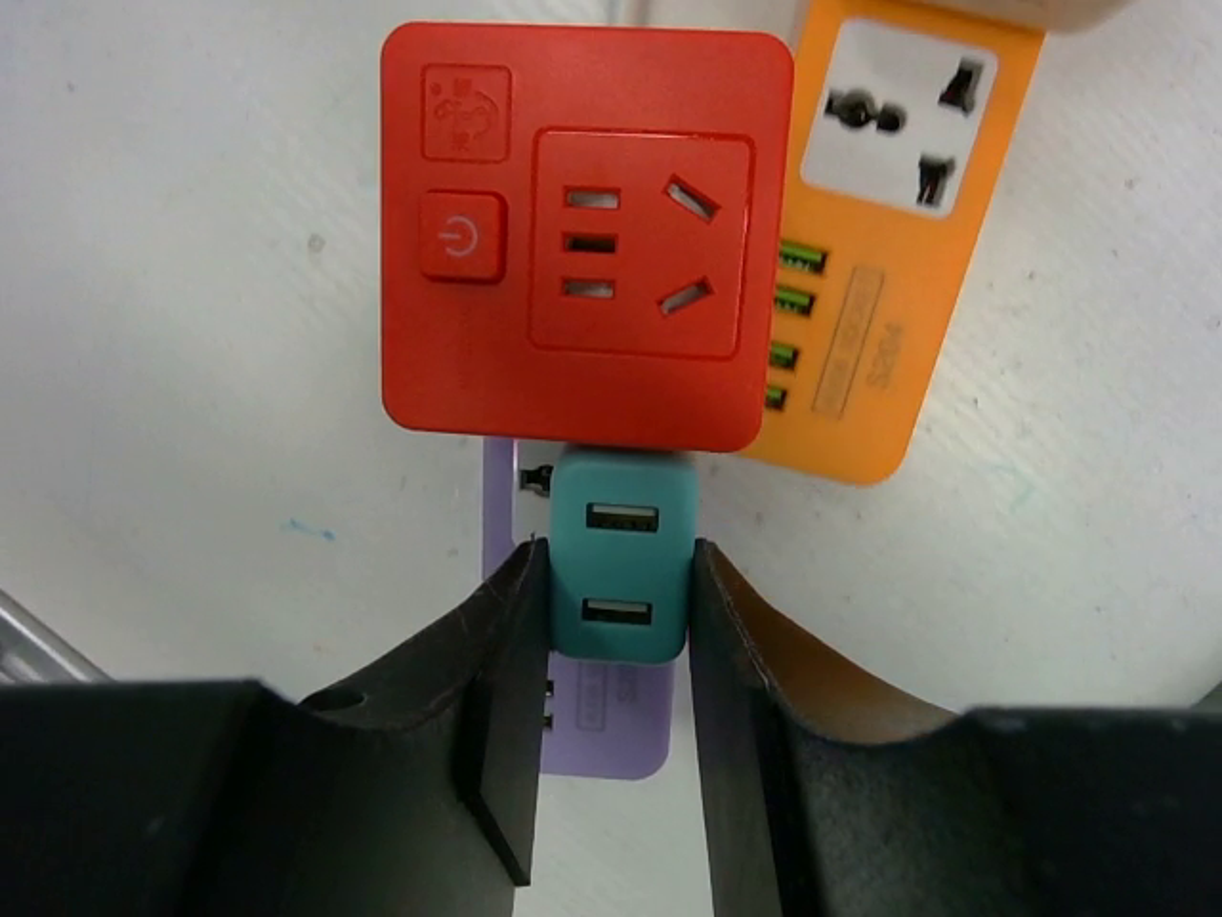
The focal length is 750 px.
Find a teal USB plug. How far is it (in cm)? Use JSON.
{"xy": [621, 543], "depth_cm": 13.3}
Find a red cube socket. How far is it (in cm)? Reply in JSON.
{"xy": [583, 180], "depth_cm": 11.0}
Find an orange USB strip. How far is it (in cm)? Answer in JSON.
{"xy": [909, 94], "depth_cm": 15.2}
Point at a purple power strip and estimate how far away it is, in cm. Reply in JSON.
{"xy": [608, 707], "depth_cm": 17.3}
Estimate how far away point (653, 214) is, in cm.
11.1
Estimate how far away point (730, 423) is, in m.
0.12
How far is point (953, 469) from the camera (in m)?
0.20
